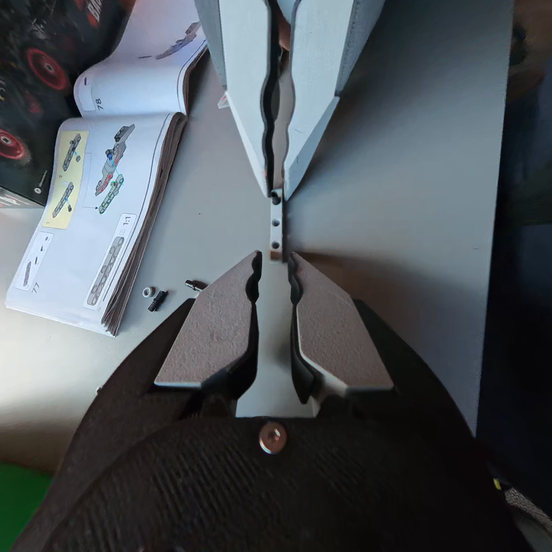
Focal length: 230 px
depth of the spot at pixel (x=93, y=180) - 20.8 centimeters
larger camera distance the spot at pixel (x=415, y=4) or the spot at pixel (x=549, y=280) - the spot at pixel (x=415, y=4)
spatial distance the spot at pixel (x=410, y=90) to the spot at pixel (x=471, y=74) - 3.8 centimeters
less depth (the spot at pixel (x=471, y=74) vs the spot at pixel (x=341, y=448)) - the spot at pixel (x=341, y=448)
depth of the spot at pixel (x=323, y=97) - 12.0 centimeters
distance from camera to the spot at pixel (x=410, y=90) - 16.5 centimeters
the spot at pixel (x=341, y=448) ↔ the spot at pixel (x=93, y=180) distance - 26.9 centimeters
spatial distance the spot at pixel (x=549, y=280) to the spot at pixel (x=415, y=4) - 22.8 centimeters
